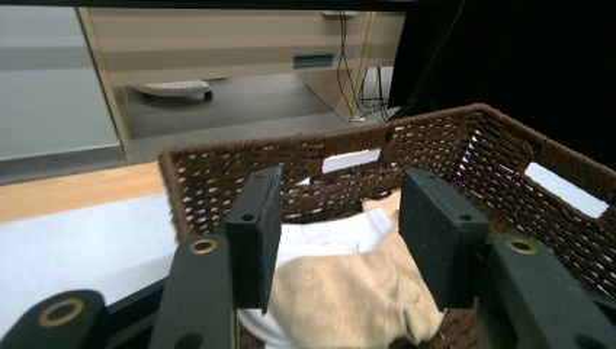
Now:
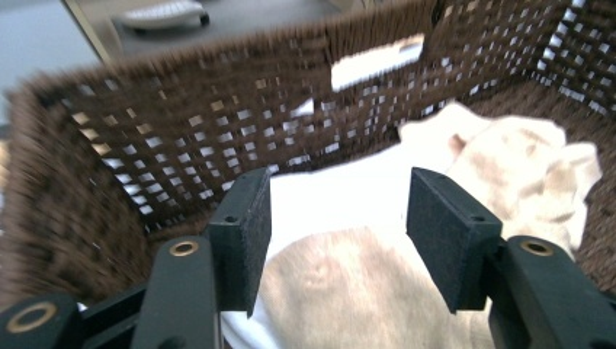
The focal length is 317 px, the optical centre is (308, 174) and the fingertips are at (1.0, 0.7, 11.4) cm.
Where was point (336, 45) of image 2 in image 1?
[328, 148]
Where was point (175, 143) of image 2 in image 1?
[224, 192]
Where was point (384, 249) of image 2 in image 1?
[345, 268]
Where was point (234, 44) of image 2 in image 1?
[273, 142]
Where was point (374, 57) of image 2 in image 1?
[349, 156]
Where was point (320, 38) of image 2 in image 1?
[319, 143]
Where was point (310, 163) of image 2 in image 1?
[301, 218]
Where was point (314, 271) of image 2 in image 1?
[303, 275]
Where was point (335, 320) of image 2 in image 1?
[314, 304]
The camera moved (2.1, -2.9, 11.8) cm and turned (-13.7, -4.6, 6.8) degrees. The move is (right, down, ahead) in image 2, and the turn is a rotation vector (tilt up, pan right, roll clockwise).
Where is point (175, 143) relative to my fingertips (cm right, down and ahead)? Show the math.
In image 1: (224, 192)
Lens distortion: small
With the camera's turn undone = (224, 192) rotated by (13.7, 4.6, -6.8) degrees = (248, 124)
Disparity in x = 248 - 175 = 73 px
Pixels from centre = 248 - 308 = -60 px
Depth = (focal length * move right - pixels from centre * move ahead) / disparity = (317 * 2.1 - (-60) * 11.8) / 73 = (665.7 - (-708)) / 73 = 1373.7 / 73 = 18.8 cm
Right of the camera = (x - centre x) * depth / focal length = (175 - 308) * 18.8 / 317 = -7.9 cm
Down from the camera = (y - centre y) * depth / focal length = (143 - 174) * 18.8 / 317 = -1.8 cm
From the fingertips = (right, down, depth) - fingertips = (-7.9, -1.8, 18.8) - (1.0, 0.7, 11.4) = (-8.9, -2.5, 7.4) cm
Would closing now pinch that exact spot? no
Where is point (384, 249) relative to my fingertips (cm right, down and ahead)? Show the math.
In image 1: (345, 268)
Lens distortion: small
With the camera's turn undone = (345, 268) rotated by (13.7, 4.6, -6.8) degrees = (375, 184)
Disparity in y = 184 - 249 = -65 px
Pixels from centre = 184 - 174 = 10 px
Depth = (focal length * move down - pixels from centre * move ahead) / disparity = (317 * (-2.9) - 10 * 11.8) / (-65) = (-919.3 - 118) / (-65) = -1037.3 / (-65) = 16.0 cm
Right of the camera = (x - centre x) * depth / focal length = (384 - 308) * 16.0 / 317 = 3.8 cm
Down from the camera = (y - centre y) * depth / focal length = (249 - 174) * 16.0 / 317 = 3.8 cm
From the fingertips = (right, down, depth) - fingertips = (3.8, 3.8, 16.0) - (1.0, 0.7, 11.4) = (2.8, 3.1, 4.6) cm
Would closing now pinch that exact spot? no
